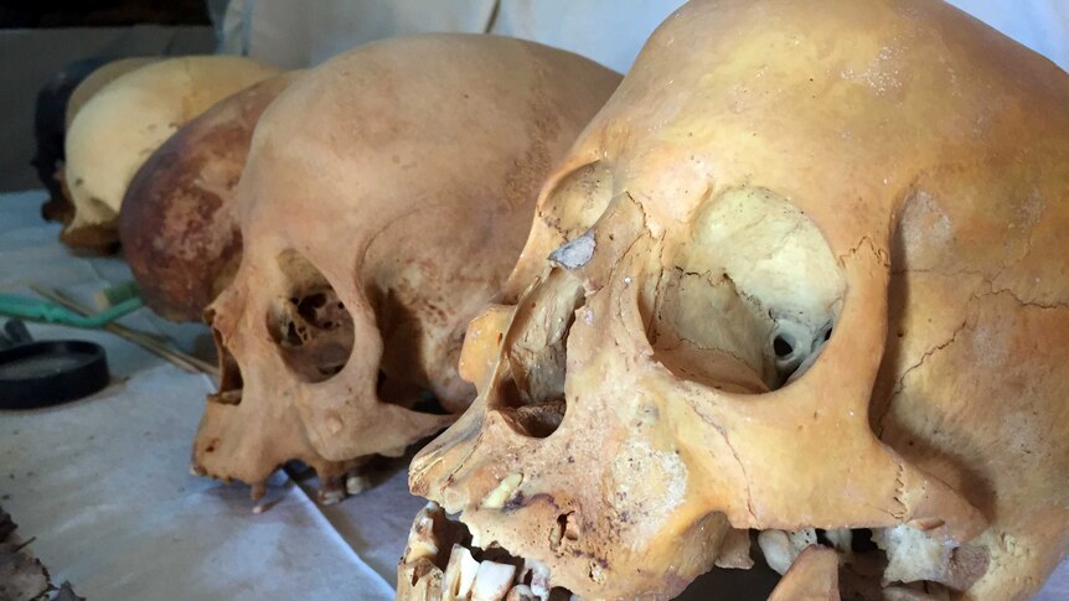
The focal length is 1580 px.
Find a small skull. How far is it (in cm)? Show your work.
Position in the image: (380, 243)
Endpoints: (238, 477), (502, 39)
Apparent size = √((502 - 238)² + (477 - 39)²) = 511 px
Actual size ≈ 17.5 cm
Distance = focal length × actual size / apparent size = 1580 × 17.5 / 511 = 54.1 cm
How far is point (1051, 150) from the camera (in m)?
0.421
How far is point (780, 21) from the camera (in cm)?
42.5
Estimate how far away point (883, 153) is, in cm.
40.9
